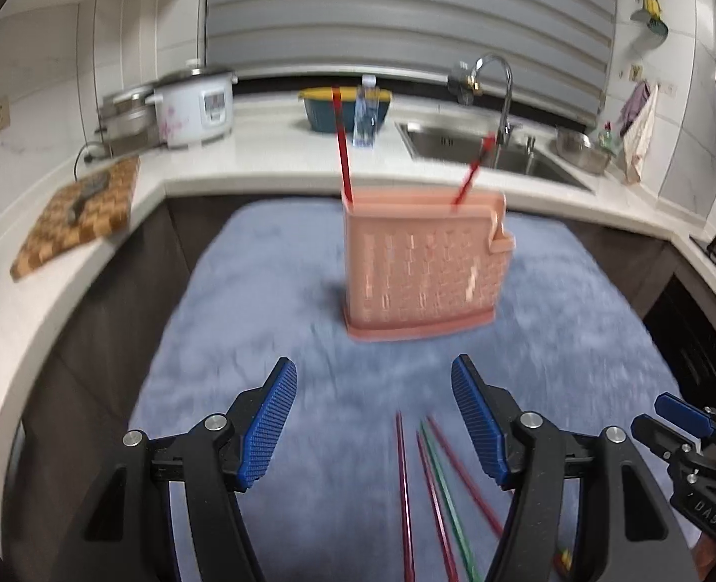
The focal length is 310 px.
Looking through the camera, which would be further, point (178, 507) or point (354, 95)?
point (354, 95)

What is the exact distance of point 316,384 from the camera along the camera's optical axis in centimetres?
29.3

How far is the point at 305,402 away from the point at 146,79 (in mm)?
1277

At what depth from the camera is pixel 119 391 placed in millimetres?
435

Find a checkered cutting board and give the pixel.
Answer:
(100,215)

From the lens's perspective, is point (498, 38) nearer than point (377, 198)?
No

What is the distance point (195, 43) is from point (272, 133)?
0.59m

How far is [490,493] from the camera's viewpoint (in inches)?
8.22

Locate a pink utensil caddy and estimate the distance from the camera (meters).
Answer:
[424,265], 0.290 meters

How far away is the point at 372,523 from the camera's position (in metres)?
0.20

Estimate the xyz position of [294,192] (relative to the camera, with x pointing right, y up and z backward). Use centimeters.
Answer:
(-13.0, 19.8, -59.1)

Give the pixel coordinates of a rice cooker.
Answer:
[196,104]

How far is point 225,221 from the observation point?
64.0 cm

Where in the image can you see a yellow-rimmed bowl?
(348, 102)

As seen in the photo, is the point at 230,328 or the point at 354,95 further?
the point at 354,95

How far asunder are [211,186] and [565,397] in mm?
704

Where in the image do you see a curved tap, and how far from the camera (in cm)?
(507,92), 79.2 cm

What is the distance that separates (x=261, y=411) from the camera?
86 millimetres

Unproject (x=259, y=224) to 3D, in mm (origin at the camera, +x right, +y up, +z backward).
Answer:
(-176, 117, -520)

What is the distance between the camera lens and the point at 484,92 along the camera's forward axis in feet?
3.12

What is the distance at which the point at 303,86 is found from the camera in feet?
3.19

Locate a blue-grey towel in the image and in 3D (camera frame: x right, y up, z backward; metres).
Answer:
(251, 334), at (-0.122, -0.050, -0.336)

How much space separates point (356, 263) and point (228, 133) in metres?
0.80
